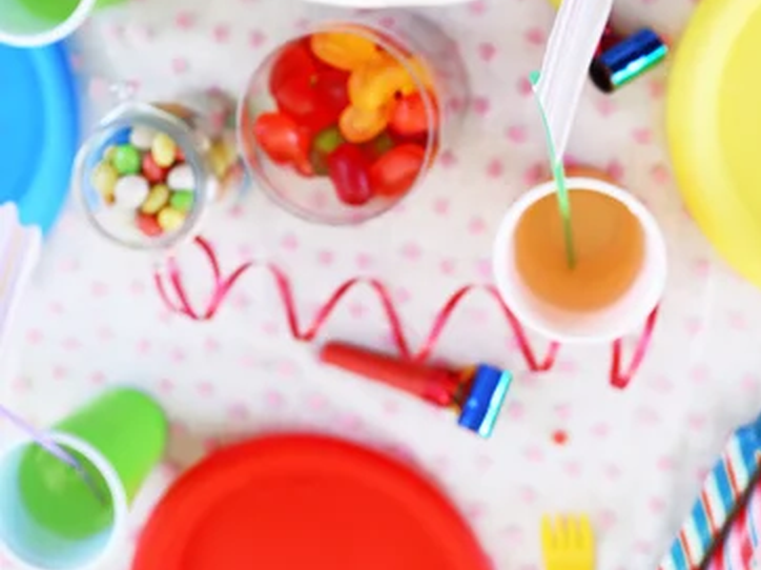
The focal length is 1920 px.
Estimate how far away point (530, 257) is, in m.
0.82
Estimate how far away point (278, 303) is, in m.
0.86
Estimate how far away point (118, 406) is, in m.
0.86
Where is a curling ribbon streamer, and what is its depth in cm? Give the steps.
Location: (387, 303)
Opposite edges: (156, 278), (644, 354)
Span in pixels = √((644 − 156)² + (354 − 278)²) = 494 px
True span ≈ 22.2 cm
Depth = focal length × true span / span in pixels = 1920 × 22.2 / 494 = 86.3 cm
